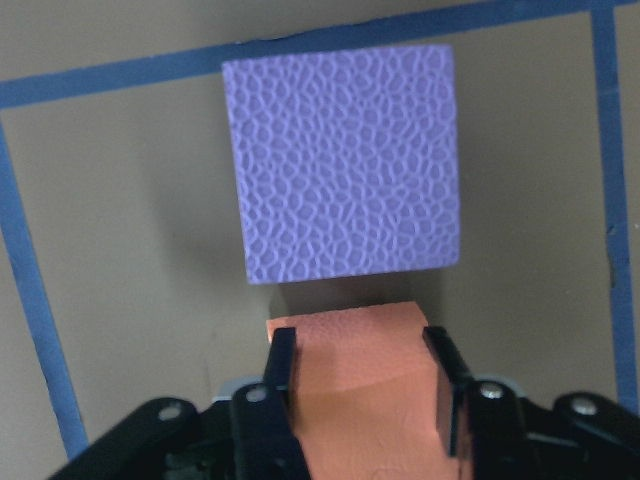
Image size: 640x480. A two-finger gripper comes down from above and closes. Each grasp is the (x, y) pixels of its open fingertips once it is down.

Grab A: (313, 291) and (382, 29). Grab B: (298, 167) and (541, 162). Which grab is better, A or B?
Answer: A

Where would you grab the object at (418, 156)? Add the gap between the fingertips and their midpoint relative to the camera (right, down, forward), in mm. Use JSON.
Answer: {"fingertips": [[210, 176], [461, 156]], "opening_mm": 82, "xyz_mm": [3, -23, 152]}

